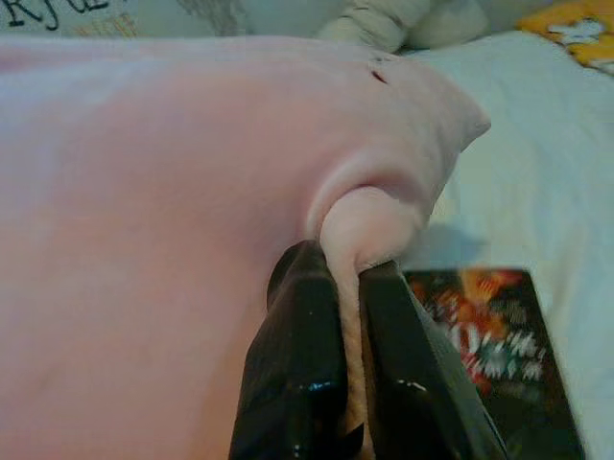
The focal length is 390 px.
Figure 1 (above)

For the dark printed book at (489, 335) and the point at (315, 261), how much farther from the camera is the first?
about 20.2 cm
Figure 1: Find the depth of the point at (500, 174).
about 47.3 cm
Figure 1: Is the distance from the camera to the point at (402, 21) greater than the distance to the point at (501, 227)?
yes
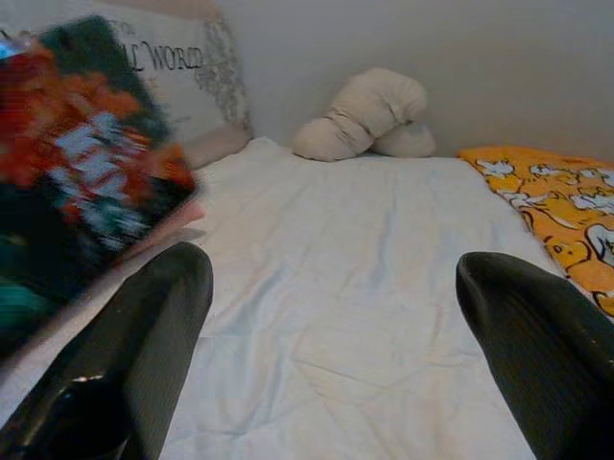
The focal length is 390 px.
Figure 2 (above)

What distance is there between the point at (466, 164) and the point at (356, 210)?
about 55.3 cm
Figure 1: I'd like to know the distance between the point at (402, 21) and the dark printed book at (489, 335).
about 88.6 cm
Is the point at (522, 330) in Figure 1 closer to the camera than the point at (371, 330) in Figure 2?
yes
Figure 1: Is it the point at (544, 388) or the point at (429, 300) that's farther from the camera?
the point at (429, 300)
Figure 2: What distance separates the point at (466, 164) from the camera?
about 114.9 cm
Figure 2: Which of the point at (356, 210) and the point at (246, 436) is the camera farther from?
the point at (356, 210)
